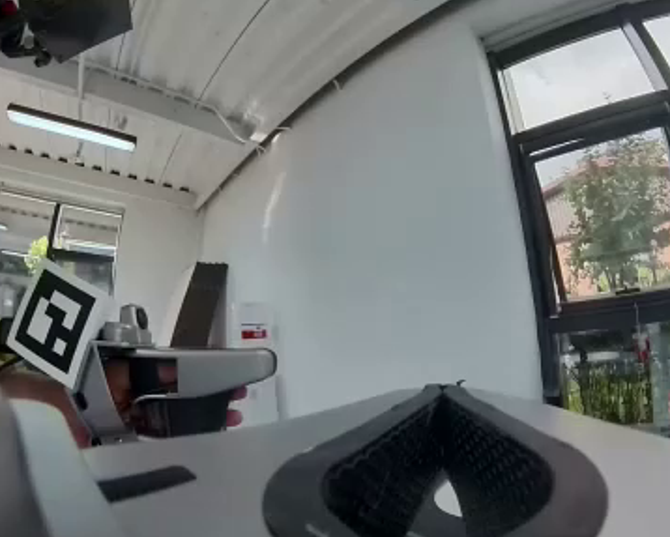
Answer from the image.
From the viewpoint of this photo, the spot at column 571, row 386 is 0.889 m away.
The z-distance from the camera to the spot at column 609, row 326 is 0.700 m.
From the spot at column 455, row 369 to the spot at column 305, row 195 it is 1.429 m.
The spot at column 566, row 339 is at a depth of 0.915 m.
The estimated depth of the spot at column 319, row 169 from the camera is 1.834 m.
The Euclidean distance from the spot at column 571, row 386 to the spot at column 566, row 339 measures 0.222 m.
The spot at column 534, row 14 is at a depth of 0.851 m.
